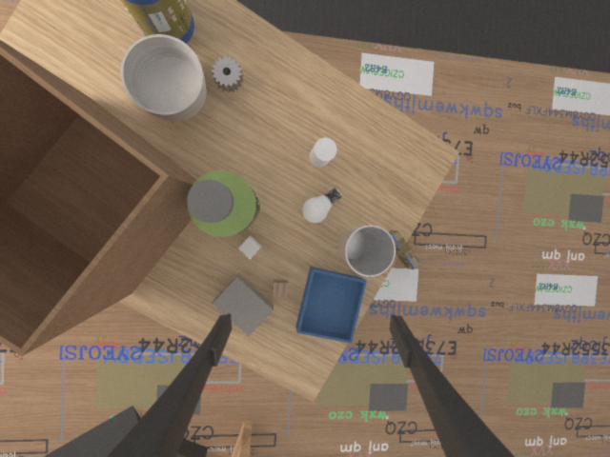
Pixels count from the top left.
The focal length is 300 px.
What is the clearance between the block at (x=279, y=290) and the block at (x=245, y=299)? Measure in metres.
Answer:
0.010 metres.
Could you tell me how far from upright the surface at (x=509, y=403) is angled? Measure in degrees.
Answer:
90 degrees.
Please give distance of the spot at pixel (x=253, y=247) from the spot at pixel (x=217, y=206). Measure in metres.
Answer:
0.152 metres.
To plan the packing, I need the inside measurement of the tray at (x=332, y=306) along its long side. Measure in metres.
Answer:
0.074 metres.
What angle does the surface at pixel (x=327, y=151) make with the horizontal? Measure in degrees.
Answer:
0 degrees.
